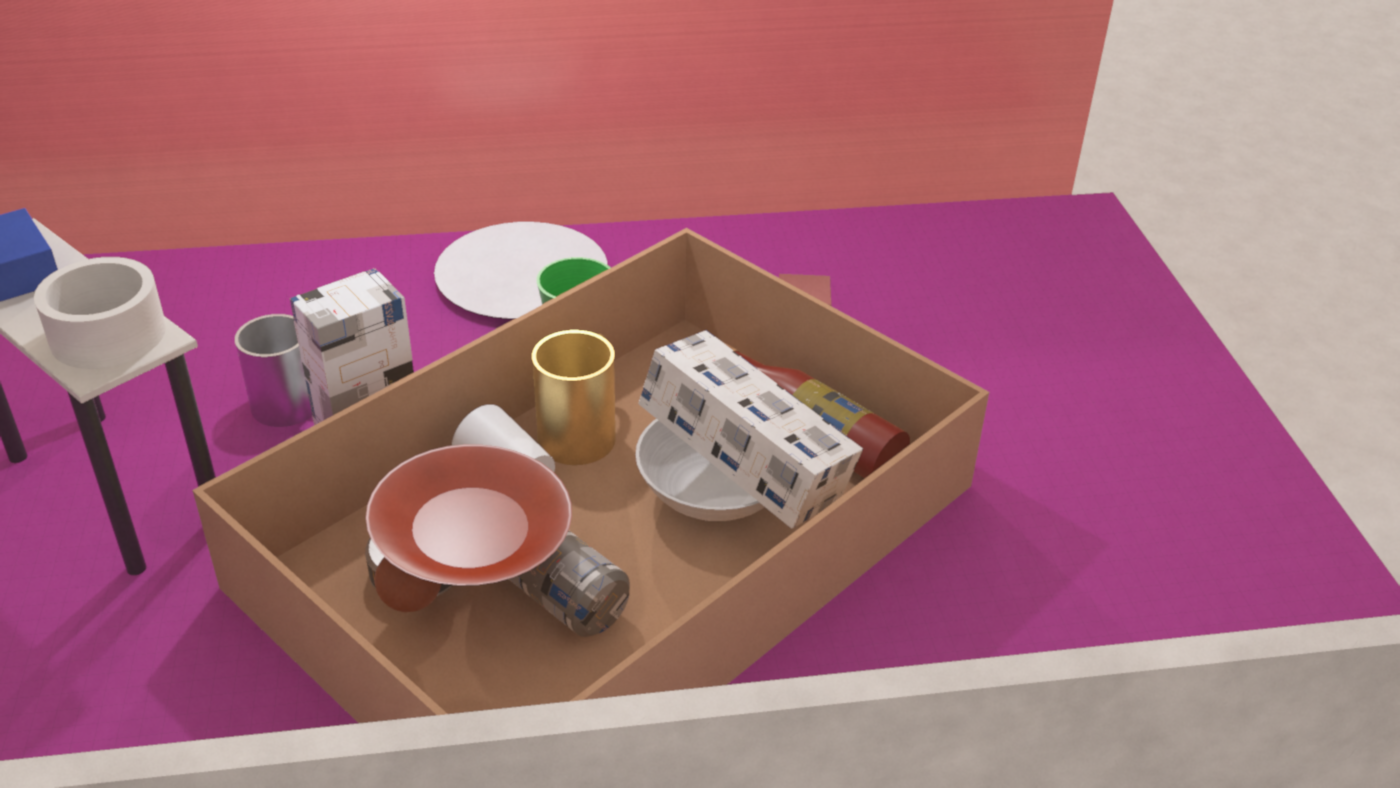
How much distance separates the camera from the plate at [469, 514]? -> approximately 124 centimeters
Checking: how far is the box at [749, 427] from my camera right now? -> approximately 127 centimeters
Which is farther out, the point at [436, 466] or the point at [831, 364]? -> the point at [831, 364]
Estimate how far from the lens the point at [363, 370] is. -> approximately 135 centimeters
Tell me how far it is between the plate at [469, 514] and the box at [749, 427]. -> approximately 26 centimeters
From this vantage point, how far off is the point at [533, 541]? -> approximately 121 centimeters
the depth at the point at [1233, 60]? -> approximately 431 centimeters
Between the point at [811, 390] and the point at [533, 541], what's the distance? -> approximately 35 centimeters
